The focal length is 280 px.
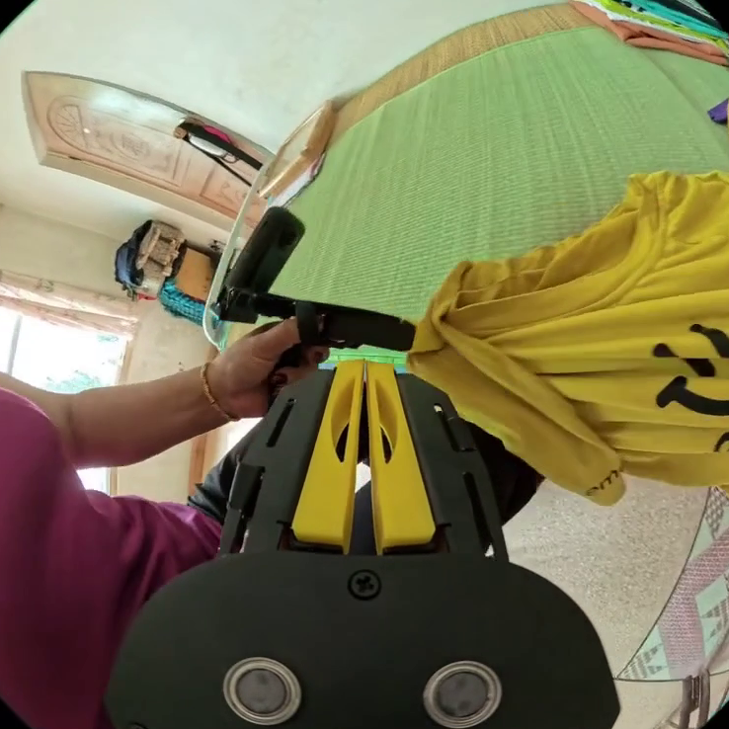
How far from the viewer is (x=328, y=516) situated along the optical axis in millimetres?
62

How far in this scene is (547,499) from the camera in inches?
23.18

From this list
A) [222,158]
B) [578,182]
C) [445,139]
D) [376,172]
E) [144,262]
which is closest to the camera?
[578,182]

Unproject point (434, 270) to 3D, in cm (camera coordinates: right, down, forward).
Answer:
(9.3, -12.7, 35.2)

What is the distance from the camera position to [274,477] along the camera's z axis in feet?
0.228

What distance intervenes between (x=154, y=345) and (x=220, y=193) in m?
1.981

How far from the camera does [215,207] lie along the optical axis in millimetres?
1846

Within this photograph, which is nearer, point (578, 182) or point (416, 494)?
point (416, 494)

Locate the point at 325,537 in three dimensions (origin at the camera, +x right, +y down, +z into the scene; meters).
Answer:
(-0.009, 0.041, 0.058)

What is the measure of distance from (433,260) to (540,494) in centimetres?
67.2

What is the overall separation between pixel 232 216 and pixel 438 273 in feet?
7.486

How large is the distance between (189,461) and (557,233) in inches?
149.36

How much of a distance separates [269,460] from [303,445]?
1.1cm

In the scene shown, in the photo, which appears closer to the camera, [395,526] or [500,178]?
[395,526]

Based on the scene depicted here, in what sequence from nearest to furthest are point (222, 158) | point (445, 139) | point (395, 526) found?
1. point (395, 526)
2. point (445, 139)
3. point (222, 158)

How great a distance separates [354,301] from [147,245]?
2.354m

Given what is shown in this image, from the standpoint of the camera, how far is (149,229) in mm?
1748

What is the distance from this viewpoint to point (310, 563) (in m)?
0.046

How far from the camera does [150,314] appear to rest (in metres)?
2.561

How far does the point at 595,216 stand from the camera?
202 mm

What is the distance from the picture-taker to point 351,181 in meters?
0.588

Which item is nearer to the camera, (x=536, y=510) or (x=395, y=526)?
(x=395, y=526)

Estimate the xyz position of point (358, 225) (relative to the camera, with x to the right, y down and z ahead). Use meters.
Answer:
(-0.013, -0.278, 0.515)
